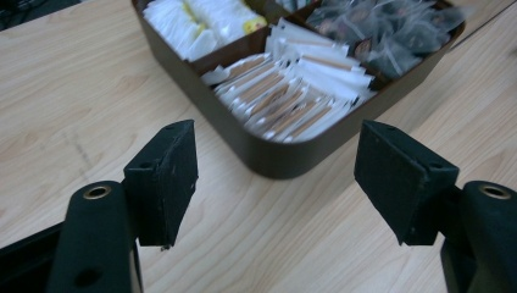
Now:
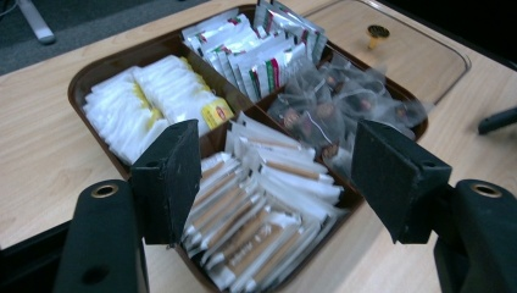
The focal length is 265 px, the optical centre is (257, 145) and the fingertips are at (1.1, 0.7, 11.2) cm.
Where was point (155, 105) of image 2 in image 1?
[202, 20]
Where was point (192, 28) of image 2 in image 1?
out of view
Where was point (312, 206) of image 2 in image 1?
[344, 90]
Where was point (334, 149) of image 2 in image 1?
[367, 47]
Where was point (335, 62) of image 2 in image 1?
out of view
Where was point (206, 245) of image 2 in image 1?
[250, 112]
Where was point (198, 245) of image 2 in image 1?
[242, 112]
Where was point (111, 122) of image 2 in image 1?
[166, 29]
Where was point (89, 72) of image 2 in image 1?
out of view
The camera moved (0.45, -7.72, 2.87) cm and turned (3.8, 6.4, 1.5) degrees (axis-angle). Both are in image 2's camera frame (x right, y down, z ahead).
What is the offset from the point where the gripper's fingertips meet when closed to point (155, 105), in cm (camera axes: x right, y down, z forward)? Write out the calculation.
Same point in image 1: (202, 20)
Lens distortion: small
Without the rotation = (202, 20) rotated by (-3.8, -6.4, -1.5) degrees = (169, 39)
Shift in y = 39 − 105 = -66 px
Pixels from centre = 39 − 145 = -106 px
Depth = (focal length × move down − pixels from centre × move ahead) / shift = (265 × (-7.72) − (-106) × 2.87) / (-66) = (-2045.8 − (-304.22)) / (-66) = -1741.58 / (-66) = 26.4 cm
Right of the camera = (x − centre x) × depth / focal length = (155 − 257) × 26.4 / 265 = -10.2 cm
Down from the camera = (y − centre y) × depth / focal length = (105 − 145) × 26.4 / 265 = -4.0 cm
From the fingertips = (right, down, depth) − fingertips = (-10.2, -4.0, 26.4) − (1.1, 0.7, 11.2) = (-11.3, -4.7, 15.2) cm
Would closing now pinch that exact spot? no
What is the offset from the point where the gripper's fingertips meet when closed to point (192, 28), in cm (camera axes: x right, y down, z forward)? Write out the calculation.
Same point in image 1: out of view, so can't triangulate
Depth ≈ 29.6 cm
Right of the camera = (x − centre x) × depth / focal length = (192 − 257) × 29.6 / 265 = -7.3 cm
Down from the camera = (y − centre y) × depth / focal length = (28 − 145) × 29.6 / 265 = -13.1 cm
From the fingertips = (right, down, depth) − fingertips = (-7.3, -13.1, 29.6) − (1.1, 0.7, 11.2) = (-8.4, -13.8, 18.4) cm
Would closing now pinch that exact spot? no
